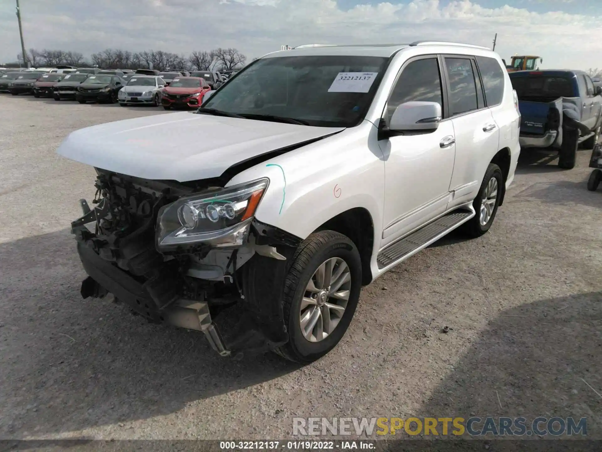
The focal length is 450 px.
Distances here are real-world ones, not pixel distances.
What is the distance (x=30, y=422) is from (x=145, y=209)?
1320 millimetres

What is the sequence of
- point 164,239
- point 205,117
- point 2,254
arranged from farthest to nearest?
point 2,254, point 205,117, point 164,239

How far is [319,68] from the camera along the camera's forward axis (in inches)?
145

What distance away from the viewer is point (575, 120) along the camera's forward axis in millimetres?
8539

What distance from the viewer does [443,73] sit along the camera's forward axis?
3.99 m

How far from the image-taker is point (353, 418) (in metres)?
2.54

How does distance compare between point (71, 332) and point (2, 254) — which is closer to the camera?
point (71, 332)

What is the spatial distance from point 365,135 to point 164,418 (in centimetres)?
212

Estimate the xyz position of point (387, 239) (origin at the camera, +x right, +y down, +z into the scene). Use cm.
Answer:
(66, 11, 345)

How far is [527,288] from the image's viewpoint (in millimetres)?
4020

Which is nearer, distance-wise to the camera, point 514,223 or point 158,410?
point 158,410

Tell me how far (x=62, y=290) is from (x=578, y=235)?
18.2 feet

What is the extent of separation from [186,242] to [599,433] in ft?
8.04

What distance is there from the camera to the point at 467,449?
2.36m

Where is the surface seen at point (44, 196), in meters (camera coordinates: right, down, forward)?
(-3.64, -0.42, 6.36)

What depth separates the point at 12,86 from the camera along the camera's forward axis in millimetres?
28422

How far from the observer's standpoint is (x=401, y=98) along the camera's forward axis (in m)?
3.44

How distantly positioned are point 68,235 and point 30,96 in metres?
29.2

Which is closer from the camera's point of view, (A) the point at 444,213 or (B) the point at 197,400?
(B) the point at 197,400

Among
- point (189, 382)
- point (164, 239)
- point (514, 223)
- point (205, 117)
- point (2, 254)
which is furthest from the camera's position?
point (514, 223)

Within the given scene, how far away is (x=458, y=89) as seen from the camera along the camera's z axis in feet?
13.8

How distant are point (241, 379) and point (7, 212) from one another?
451cm

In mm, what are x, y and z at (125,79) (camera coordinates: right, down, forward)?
(-10114, -8436, 25875)
